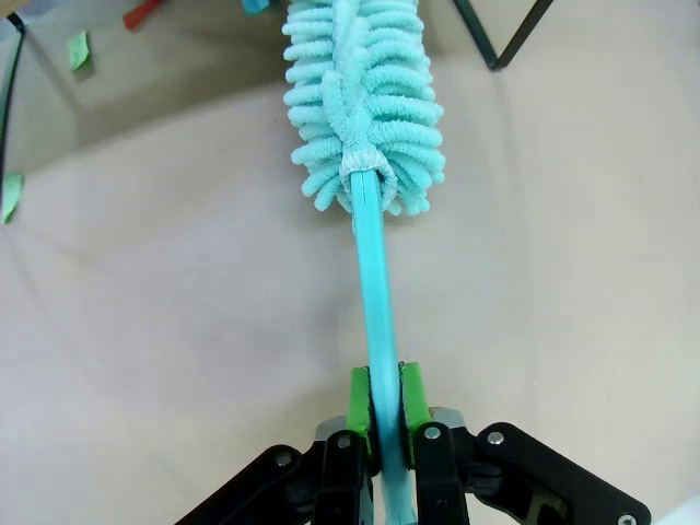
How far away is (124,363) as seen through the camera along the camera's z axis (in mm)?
209

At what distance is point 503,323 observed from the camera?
0.752 ft

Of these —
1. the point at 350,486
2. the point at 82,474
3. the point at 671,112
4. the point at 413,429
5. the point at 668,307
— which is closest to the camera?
the point at 350,486

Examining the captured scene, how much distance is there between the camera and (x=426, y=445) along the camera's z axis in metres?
0.097

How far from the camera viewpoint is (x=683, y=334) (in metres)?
0.241

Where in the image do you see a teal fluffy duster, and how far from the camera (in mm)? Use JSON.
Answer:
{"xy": [361, 97], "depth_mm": 133}

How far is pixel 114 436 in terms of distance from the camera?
0.204m

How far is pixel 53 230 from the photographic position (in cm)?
21.3

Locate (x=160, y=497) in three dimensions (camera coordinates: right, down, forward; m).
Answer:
(-0.123, 0.145, 0.202)

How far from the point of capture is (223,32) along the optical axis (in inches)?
9.25

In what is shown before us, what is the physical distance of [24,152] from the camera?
0.215 m

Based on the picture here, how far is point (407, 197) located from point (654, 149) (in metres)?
0.261

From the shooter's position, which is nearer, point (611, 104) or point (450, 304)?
point (450, 304)

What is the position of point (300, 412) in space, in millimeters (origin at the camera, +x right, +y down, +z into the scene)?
(-30, 82, 215)

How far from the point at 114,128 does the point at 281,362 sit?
0.627ft

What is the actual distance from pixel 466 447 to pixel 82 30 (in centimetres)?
37.7

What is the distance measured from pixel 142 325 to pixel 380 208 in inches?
6.50

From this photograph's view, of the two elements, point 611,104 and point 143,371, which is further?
point 611,104
